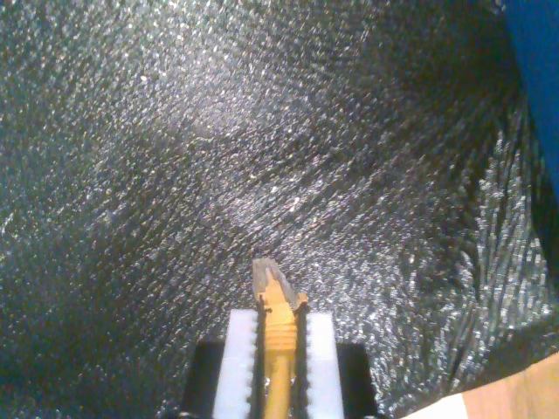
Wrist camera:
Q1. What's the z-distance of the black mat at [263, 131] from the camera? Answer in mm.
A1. It's 373mm away.

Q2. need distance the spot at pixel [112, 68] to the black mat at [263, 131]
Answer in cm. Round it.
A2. 11cm

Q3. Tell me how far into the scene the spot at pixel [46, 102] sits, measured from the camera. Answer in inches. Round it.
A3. 14in from the camera.

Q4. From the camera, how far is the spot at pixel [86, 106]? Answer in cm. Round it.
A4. 36cm or so.

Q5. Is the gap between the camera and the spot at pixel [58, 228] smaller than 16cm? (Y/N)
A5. N

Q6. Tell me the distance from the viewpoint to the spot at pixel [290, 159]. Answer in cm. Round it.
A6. About 37cm from the camera.

